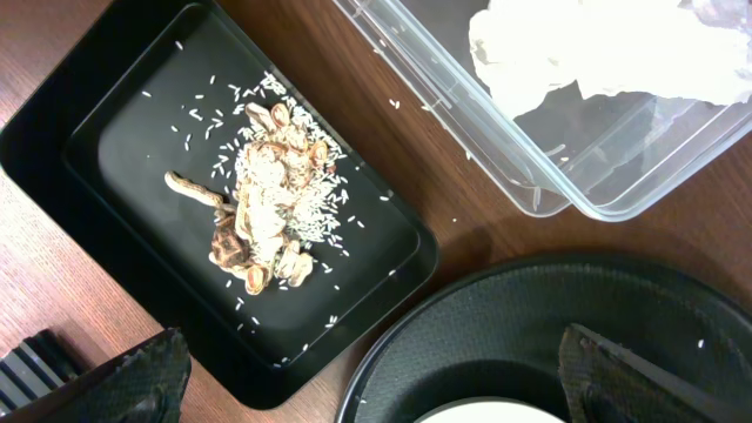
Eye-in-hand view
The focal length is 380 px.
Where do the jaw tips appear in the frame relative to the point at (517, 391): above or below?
Above.
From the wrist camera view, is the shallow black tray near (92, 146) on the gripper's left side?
Yes.
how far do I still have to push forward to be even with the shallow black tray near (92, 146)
21.4 centimetres.
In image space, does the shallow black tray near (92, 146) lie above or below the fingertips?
Above.
